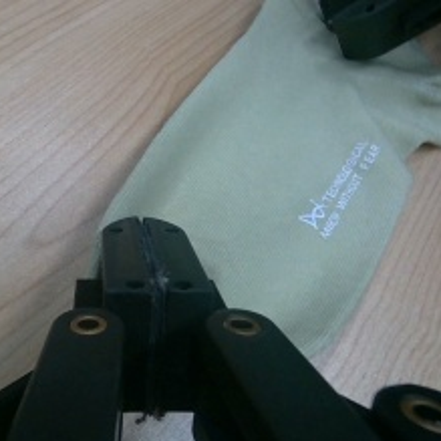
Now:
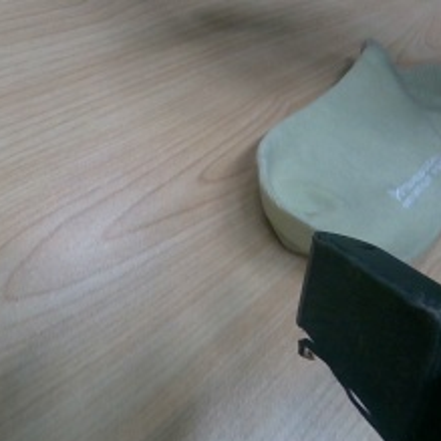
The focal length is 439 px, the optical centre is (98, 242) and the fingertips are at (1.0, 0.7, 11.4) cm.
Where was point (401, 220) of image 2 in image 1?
[322, 260]
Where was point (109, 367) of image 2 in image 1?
out of view
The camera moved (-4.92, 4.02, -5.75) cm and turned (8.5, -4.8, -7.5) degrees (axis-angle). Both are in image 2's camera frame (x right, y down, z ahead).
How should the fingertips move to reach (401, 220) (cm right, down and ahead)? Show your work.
Same point in image 1: (322, 260)
Lens distortion: small
With the camera's turn undone = (322, 260) rotated by (-8.5, 4.8, 7.5) degrees = (367, 363)
Parallax in y = 363 − 220 = 143 px
Pixels from centre = 363 − 242 = 121 px
Depth = (focal length × move down − pixels from centre × move ahead) ÷ parallax = (439 × 4.02 − 121 × (-5.75)) ÷ 143 = (1764.78 − (-695.75)) ÷ 143 = 2460.53 ÷ 143 = 17.2 cm
Right of the camera = (x − centre x) × depth ÷ focal length = (401 − 98) × 17.2 ÷ 439 = 11.9 cm
Down from the camera = (y − centre y) × depth ÷ focal length = (220 − 242) × 17.2 ÷ 439 = -0.9 cm
From the fingertips = (right, down, depth) − fingertips = (11.9, -0.9, 17.2) − (1.0, 0.7, 11.4) = (10.9, -1.6, 5.8) cm
Between the fingers? no
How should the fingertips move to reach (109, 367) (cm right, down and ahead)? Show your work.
Same point in image 1: out of view, so can't triangulate
Depth by eye ≈ 12.2 cm
Right of the camera = (x − centre x) × depth ÷ focal length = (109 − 98) × 12.2 ÷ 439 = 0.3 cm
Down from the camera = (y − centre y) × depth ÷ focal length = (367 − 242) × 12.2 ÷ 439 = 3.5 cm
From the fingertips = (right, down, depth) − fingertips = (0.3, 3.5, 12.2) − (1.0, 0.7, 11.4) = (-0.7, 2.8, 0.8) cm
Between the fingers? no
